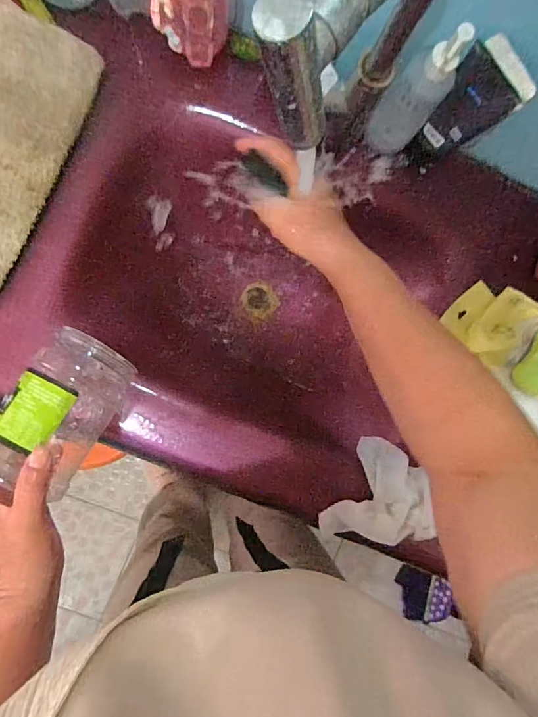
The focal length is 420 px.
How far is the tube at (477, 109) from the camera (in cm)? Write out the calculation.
Edges: (402, 151), (523, 63)
Real size ~ 16.4 cm
Apparent size = sqrt((523 - 402)**2 + (151 - 63)**2) = 150 px
Depth = focal length * real size / apparent size = 420 * 16.4 / 150 = 45.9 cm
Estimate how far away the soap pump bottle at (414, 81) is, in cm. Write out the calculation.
Edges: (467, 22), (371, 150)
Real size ~ 16.4 cm
Apparent size = sqrt((467 - 371)**2 + (150 - 22)**2) = 160 px
Depth = focal length * real size / apparent size = 420 * 16.4 / 160 = 43.0 cm
